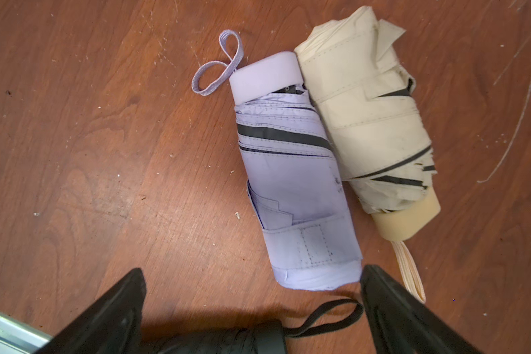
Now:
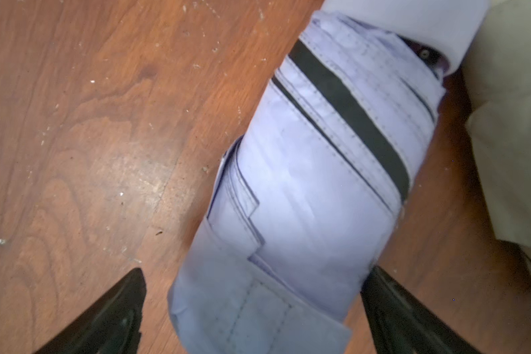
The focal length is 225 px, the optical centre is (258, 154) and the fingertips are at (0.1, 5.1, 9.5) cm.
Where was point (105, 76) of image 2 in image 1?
[107, 103]
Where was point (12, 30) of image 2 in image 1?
[48, 79]
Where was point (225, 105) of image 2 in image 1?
[181, 116]
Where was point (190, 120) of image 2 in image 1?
[161, 126]
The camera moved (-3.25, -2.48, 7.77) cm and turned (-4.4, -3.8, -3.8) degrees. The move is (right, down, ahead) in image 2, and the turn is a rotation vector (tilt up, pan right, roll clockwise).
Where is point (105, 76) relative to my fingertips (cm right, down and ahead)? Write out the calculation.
In image 1: (107, 103)
Lens distortion: small
Corrected for the turn = (107, 103) rotated by (4.4, 3.8, 3.8) degrees = (129, 78)
Disparity in x = 129 - 105 = 24 px
Pixels from centre = 129 - 258 = -129 px
Depth = (focal length * move right - pixels from centre * move ahead) / disparity = (225 * (-3.25) - (-129) * 7.77) / 24 = (-731.25 - (-1002.33)) / 24 = 271.08 / 24 = 11.3 cm
Right of the camera ≈ -7.7 cm
Down from the camera ≈ -3.6 cm
From the fingertips = (right, down, depth) - fingertips = (-7.7, -3.6, 11.3) - (0.1, 5.1, 9.5) = (-7.8, -8.7, 1.8) cm
Between the fingers? no
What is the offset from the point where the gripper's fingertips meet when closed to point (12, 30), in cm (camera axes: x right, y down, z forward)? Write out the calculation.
In image 1: (48, 79)
Lens distortion: small
Corrected for the turn = (48, 79) rotated by (4.4, 3.8, 3.8) degrees = (74, 51)
Disparity in x = 74 - 12 = 62 px
Pixels from centre = 74 - 258 = -184 px
Depth = (focal length * move right - pixels from centre * move ahead) / disparity = (225 * (-3.25) - (-184) * 7.77) / 62 = (-731.25 - (-1429.68)) / 62 = 698.43 / 62 = 11.3 cm
Right of the camera ≈ -12.4 cm
Down from the camera ≈ -5.8 cm
From the fingertips = (right, down, depth) - fingertips = (-12.4, -5.8, 11.3) - (0.1, 5.1, 9.5) = (-12.5, -10.9, 1.8) cm
Between the fingers? no
